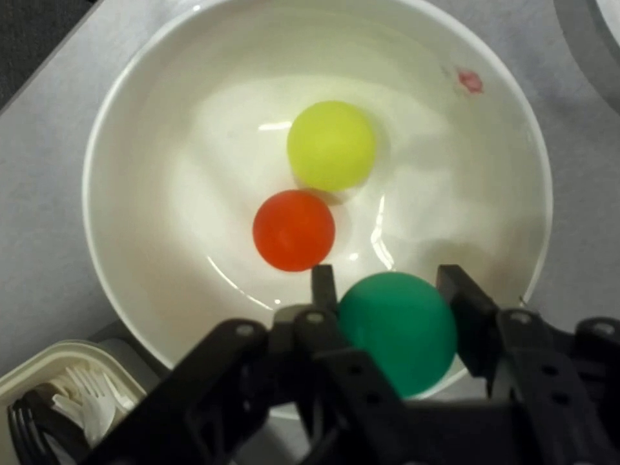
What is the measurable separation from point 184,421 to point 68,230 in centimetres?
22.2

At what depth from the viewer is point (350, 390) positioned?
0.09 meters

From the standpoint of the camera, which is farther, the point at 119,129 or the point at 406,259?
the point at 406,259

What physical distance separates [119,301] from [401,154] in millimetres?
147

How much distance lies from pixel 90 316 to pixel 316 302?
21.3 cm

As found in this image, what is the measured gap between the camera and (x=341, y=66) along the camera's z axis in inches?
8.20

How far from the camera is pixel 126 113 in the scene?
17.6 cm

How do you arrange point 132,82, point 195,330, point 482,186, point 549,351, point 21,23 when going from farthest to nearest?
1. point 21,23
2. point 195,330
3. point 482,186
4. point 132,82
5. point 549,351

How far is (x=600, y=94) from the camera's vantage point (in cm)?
22.7

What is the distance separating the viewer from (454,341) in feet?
0.50

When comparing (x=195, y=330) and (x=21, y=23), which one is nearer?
(x=195, y=330)

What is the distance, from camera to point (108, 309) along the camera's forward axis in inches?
11.47

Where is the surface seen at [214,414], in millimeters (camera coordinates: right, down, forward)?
(-20, 37, 96)

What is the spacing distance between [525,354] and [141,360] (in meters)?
0.25

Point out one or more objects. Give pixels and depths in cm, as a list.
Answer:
- green ball [397, 342]: 14.9 cm
- orange ball [292, 230]: 22.3 cm
- white bowl [152, 161]: 20.7 cm
- yellow ball [331, 146]: 20.7 cm

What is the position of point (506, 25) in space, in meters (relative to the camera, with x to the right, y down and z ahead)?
(0.090, -0.095, 0.219)

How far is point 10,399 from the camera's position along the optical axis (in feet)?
0.94

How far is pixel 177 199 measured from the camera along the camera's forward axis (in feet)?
0.76
